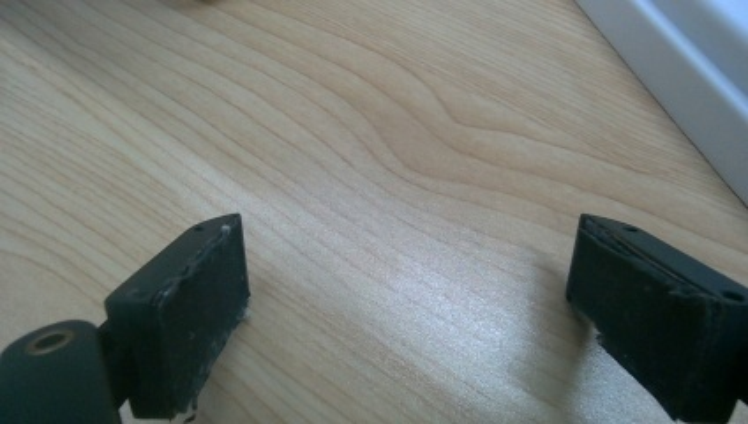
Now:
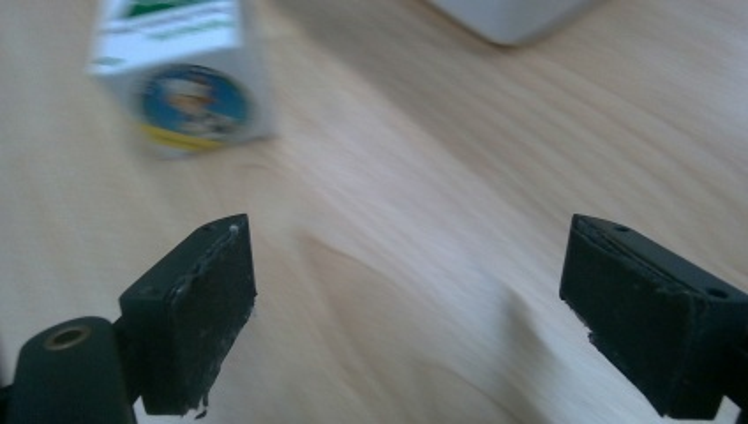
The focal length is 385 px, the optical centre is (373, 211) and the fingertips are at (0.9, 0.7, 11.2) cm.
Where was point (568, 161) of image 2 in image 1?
[261, 99]
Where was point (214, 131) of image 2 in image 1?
out of view
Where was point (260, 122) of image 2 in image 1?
out of view
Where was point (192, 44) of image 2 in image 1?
out of view
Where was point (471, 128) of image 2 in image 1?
[159, 82]
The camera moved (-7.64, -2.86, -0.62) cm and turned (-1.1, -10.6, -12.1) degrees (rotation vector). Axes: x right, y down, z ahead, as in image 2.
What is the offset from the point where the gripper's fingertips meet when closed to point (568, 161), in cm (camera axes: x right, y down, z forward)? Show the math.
In image 1: (261, 99)
Lens distortion: small
Corrected for the turn = (261, 99) rotated by (1.1, 10.6, 12.1) degrees = (360, 81)
Shift in x = 360 − 568 = -208 px
Pixels from centre = 360 − 373 = -13 px
Depth = (focal length × move right − pixels from centre × move ahead) / shift = (385 × (-7.64) − (-13) × (-0.62)) / (-208) = (-2941.4 − 8.06) / (-208) = -2949.46 / (-208) = 14.2 cm
Right of the camera = (x − centre x) × depth / focal length = (568 − 373) × 14.2 / 385 = 7.2 cm
Down from the camera = (y − centre y) × depth / focal length = (161 − 211) × 14.2 / 385 = -1.8 cm
From the fingertips = (right, down, depth) − fingertips = (7.2, -1.8, 14.2) − (0.9, 0.7, 11.2) = (6.3, -2.5, 3.0) cm
Between the fingers? no
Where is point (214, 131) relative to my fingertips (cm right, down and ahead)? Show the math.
In image 1: out of view, so can't triangulate
Depth by eye ≈ 15.3 cm
Right of the camera = (x − centre x) × depth / focal length = (214 − 373) × 15.3 / 385 = -6.3 cm
Down from the camera = (y − centre y) × depth / focal length = (131 − 211) × 15.3 / 385 = -3.2 cm
From the fingertips = (right, down, depth) − fingertips = (-6.3, -3.2, 15.3) − (0.9, 0.7, 11.2) = (-7.2, -3.9, 4.1) cm
Between the fingers? no
